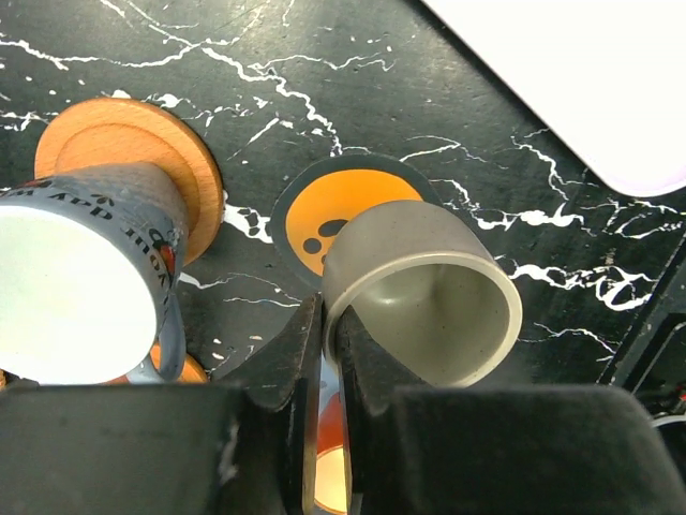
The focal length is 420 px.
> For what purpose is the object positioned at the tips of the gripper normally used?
Holding drinks
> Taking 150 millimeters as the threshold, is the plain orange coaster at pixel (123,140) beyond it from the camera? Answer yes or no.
Yes.
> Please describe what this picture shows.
A dark gripper is positioned at the rim of a grey cup above a black, white-veined surface, with a lettered mug, round coasters and a pale flat object with a rounded corner nearby.
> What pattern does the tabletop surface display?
White marble-like veining on black
